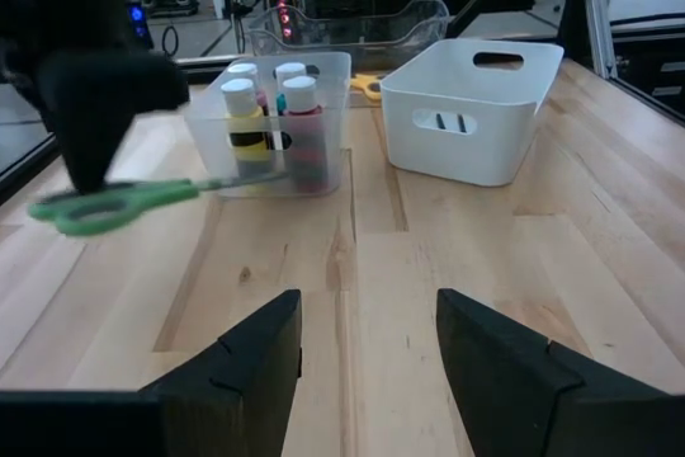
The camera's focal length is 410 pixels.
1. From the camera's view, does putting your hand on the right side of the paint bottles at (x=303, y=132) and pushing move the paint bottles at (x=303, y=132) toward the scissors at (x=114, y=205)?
Yes.
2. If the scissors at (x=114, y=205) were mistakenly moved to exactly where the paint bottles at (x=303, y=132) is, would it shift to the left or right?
Right.
